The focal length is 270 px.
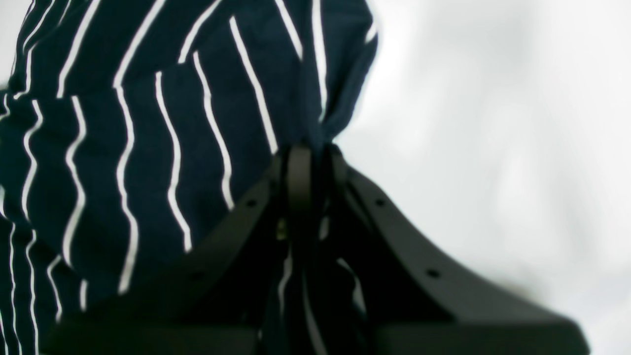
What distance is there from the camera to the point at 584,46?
9.5 cm

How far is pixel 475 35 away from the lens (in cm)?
10.6

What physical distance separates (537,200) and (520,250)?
18 millimetres

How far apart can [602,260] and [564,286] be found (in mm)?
15

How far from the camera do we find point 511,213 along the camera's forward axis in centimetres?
9.5

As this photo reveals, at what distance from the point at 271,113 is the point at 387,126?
0.054 m

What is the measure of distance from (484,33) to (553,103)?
36mm

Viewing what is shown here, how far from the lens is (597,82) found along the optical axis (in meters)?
0.093

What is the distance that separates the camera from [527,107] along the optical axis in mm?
98

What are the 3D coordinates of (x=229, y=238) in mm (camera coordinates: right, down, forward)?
(-22, 15, 68)

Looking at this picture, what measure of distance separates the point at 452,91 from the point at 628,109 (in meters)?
0.056

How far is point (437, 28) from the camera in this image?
11.0cm

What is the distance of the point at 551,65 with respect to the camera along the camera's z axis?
0.098m

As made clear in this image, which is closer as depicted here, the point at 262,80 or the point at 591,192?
the point at 591,192

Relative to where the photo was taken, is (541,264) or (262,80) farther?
(262,80)

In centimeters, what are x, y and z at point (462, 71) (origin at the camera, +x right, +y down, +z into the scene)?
(5.7, -4.2, 10.5)

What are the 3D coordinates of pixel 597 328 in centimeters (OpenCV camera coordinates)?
(9.1, 4.9, 8.5)

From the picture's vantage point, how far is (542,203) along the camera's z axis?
9.3 centimetres

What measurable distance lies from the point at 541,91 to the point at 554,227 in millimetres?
49

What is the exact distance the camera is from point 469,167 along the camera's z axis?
0.329ft
